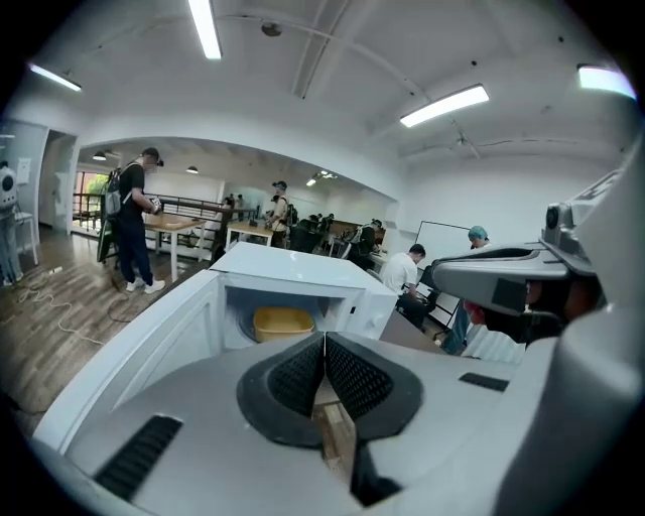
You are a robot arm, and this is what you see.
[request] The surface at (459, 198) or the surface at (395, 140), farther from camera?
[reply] The surface at (395, 140).
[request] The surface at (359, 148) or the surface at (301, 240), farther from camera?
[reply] The surface at (359, 148).
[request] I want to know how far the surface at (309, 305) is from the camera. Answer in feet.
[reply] Roughly 1.8 feet.
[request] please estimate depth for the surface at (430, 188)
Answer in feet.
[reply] Roughly 8.6 feet.
